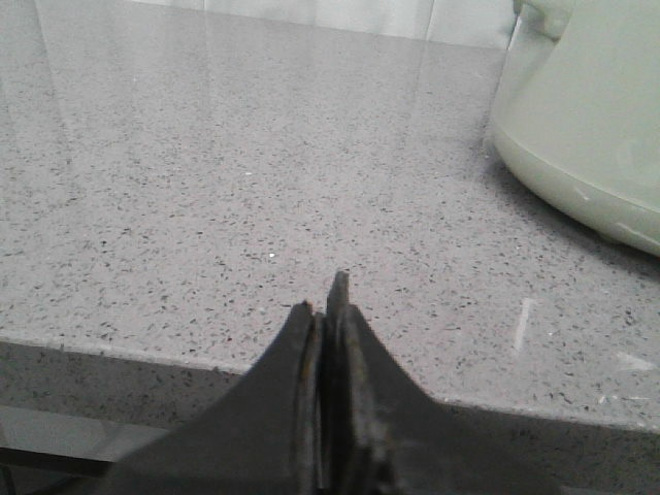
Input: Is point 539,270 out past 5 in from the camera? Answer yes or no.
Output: yes
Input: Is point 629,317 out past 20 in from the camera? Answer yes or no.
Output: no
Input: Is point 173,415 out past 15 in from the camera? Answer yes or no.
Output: no
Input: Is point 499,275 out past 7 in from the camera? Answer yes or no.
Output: yes
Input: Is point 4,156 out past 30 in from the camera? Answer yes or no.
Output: no
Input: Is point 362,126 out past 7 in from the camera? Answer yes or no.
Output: yes
